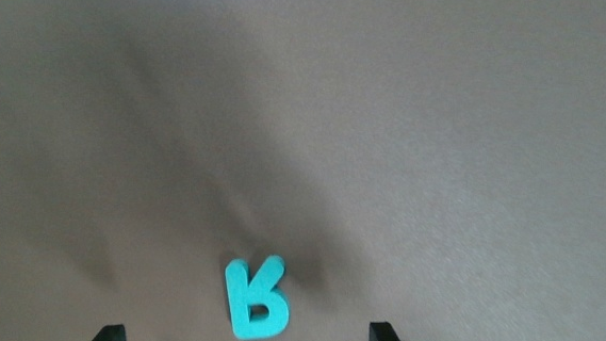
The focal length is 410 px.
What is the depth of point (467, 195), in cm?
17.8
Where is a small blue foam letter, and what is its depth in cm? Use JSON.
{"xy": [246, 294], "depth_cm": 17.7}
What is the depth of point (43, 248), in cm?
18.9
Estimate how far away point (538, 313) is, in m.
0.180
